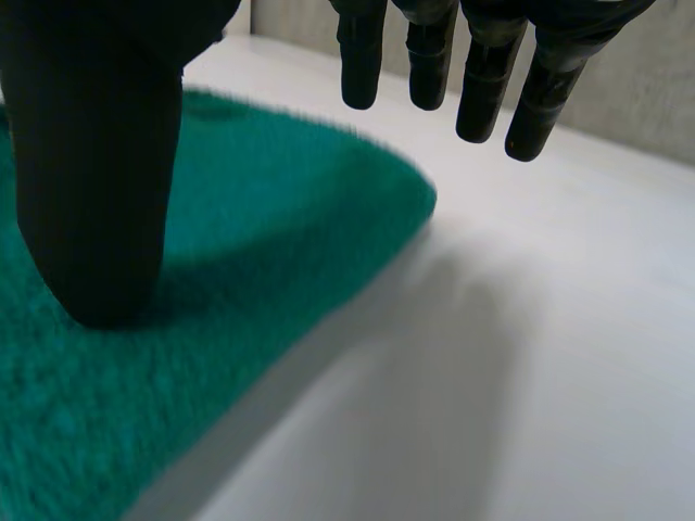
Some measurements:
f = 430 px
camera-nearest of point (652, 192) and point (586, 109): point (652, 192)
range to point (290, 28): 0.79m
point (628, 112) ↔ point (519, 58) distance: 0.15m
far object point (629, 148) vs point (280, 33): point (280, 33)
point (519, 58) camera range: 0.56m
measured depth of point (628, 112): 0.51m
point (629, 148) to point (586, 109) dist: 0.07m
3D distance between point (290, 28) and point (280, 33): 0.03m
